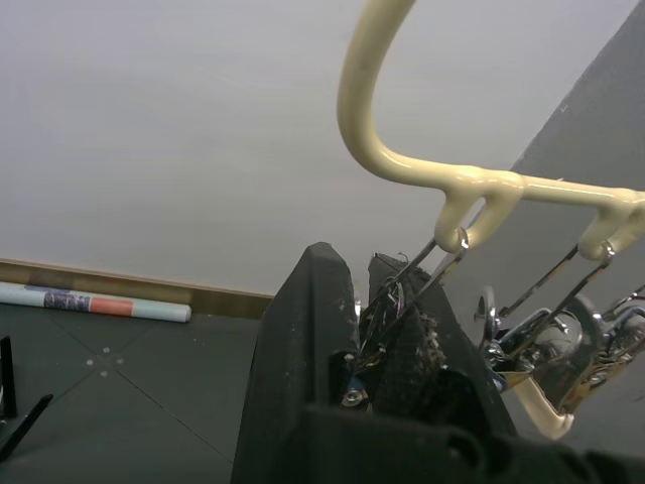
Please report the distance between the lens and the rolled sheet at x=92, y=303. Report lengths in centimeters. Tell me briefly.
The rolled sheet at x=92, y=303 sits about 92.4 centimeters away.
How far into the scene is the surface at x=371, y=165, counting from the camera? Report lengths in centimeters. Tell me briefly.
The surface at x=371, y=165 sits about 7.9 centimeters away.
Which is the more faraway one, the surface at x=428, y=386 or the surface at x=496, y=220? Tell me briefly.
The surface at x=496, y=220 is the farther one.
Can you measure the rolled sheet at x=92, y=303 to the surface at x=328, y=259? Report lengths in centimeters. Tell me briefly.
Somewhere around 100.3 centimeters.
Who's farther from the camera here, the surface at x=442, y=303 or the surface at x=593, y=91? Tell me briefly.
the surface at x=593, y=91
